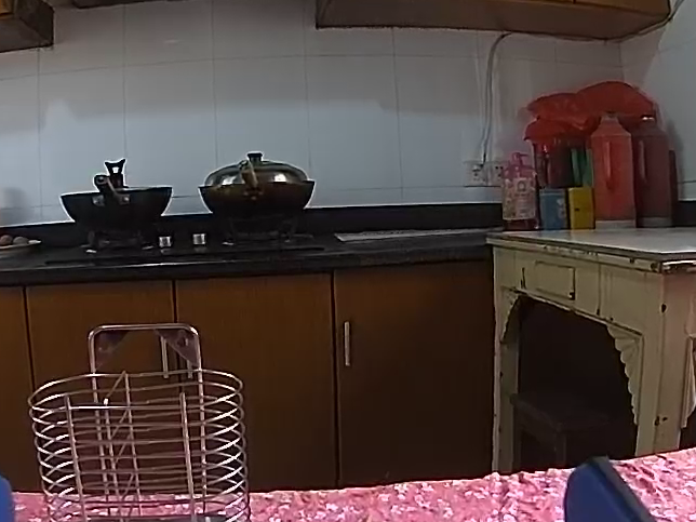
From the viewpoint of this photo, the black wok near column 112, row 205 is 162.5 cm away.
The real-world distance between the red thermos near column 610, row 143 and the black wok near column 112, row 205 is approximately 137.0 cm.
